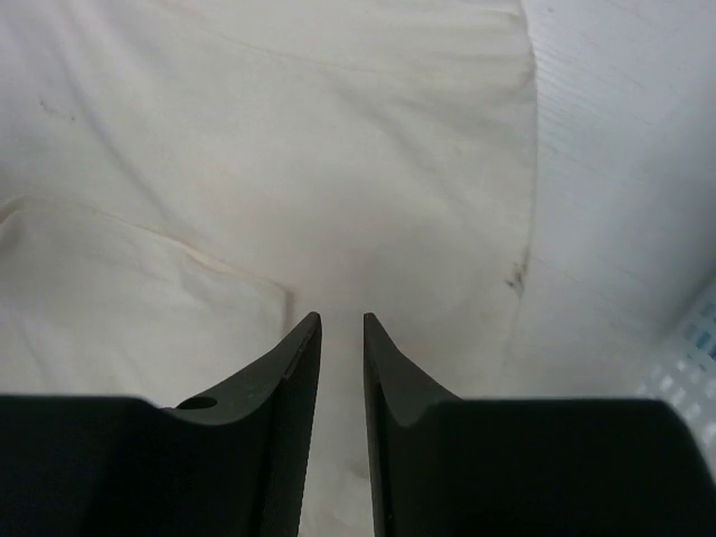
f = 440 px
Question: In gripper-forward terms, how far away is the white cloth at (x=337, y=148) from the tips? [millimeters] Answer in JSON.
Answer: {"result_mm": 80}

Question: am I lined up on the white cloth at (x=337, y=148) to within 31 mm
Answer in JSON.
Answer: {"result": true}

